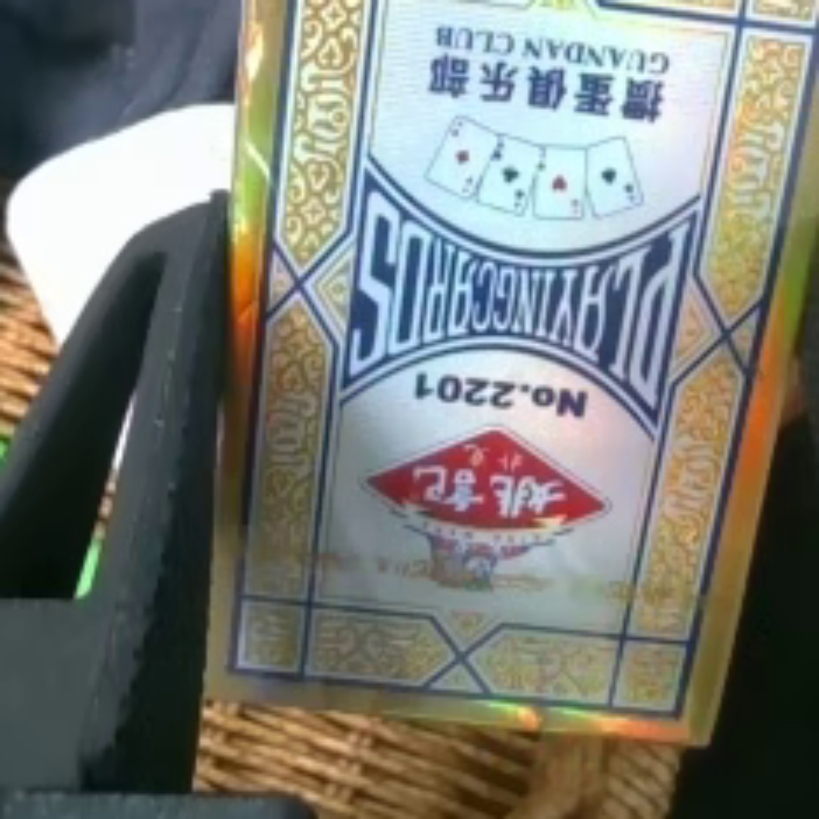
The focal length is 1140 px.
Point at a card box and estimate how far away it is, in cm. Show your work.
Position in the image: (519, 271)
Opposite edges: (231, 251), (798, 314)
Span in pixels = √((798 - 231)² + (314 - 251)²) = 570 px
Physical span ≈ 6.3 cm
Depth = focal length · physical span / span in pixels = 1140 · 6.3 / 570 = 12.6 cm
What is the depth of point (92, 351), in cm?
10.9
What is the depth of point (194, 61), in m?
0.244
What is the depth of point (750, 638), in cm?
23.7
